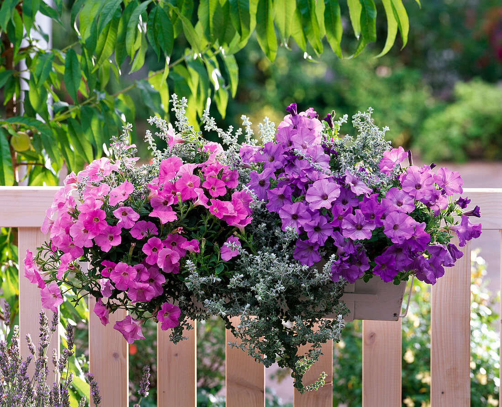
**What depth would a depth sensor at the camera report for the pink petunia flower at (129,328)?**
1.34 m.

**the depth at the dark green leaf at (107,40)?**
1.55 m.

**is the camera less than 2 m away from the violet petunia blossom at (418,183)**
Yes.

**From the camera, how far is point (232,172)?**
1.36 m.

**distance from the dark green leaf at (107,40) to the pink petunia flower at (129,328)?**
0.63 m.

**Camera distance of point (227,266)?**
1.35 m.

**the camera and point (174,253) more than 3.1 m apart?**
No.

